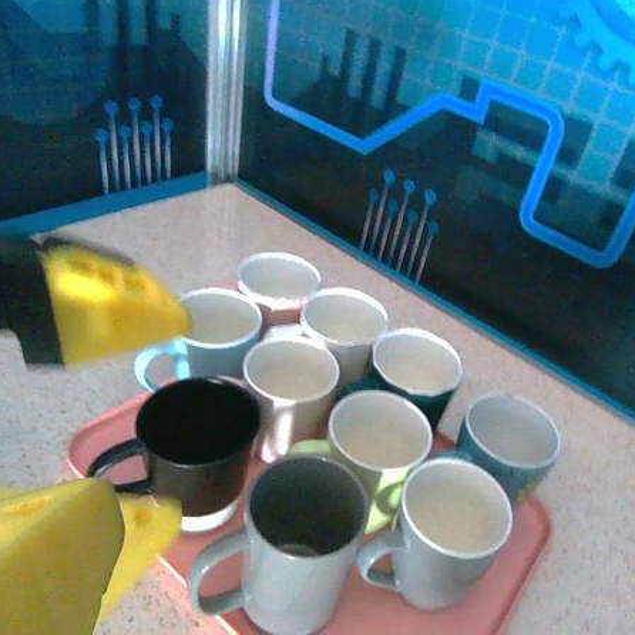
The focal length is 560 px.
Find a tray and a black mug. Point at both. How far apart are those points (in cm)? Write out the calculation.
Tray: pixel (520, 550), depth ≈ 49.1 cm
Black mug: pixel (198, 443), depth ≈ 46.0 cm
Offset across the image ≈ 29.3 cm
Depth offset = 49.1 − 46.0 = 3.1 cm
Straight-line distance = √(offset across the image² + depth offset²) = √(29.3² + 3.1²) = 29.5 cm
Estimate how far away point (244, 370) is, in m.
0.461
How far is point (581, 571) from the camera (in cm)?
49.0
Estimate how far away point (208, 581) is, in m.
0.417
